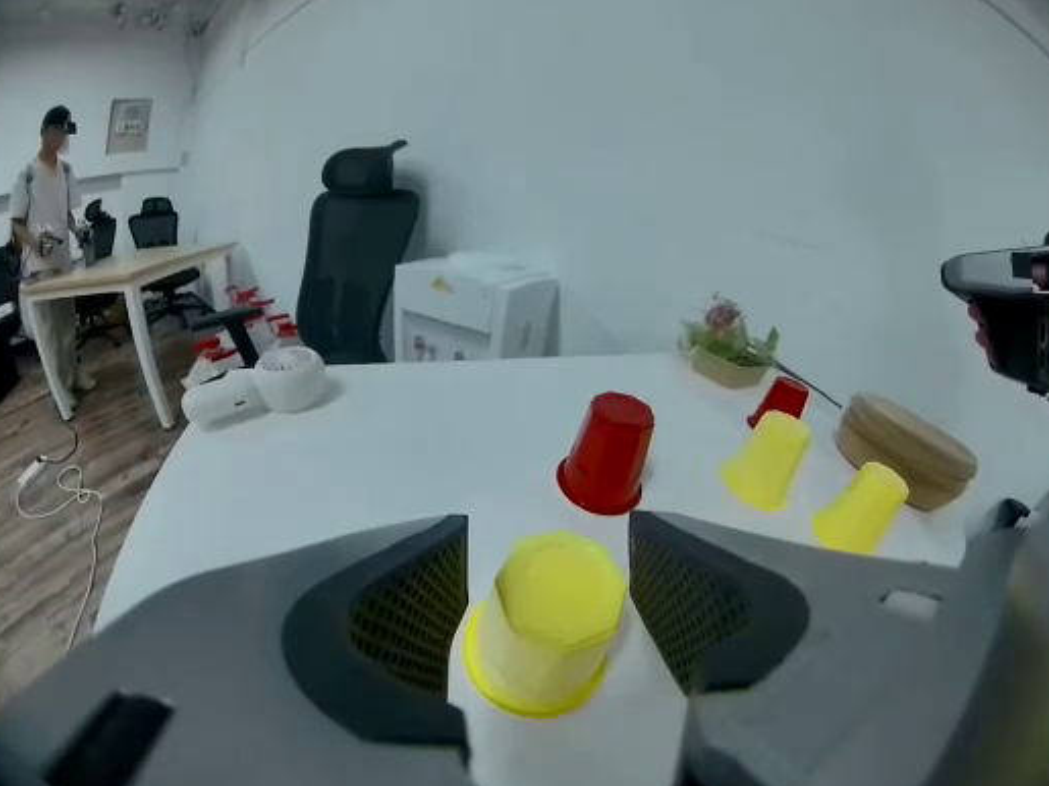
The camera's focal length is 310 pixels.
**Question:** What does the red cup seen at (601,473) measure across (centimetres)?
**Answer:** Around 5.5 cm.

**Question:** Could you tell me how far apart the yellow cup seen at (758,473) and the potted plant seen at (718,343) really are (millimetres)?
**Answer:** Around 337 mm.

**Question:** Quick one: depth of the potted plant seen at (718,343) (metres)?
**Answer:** Around 0.532 m.

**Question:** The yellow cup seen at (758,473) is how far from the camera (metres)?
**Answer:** Around 0.245 m.

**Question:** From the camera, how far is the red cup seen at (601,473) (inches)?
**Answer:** Around 8.6 in.

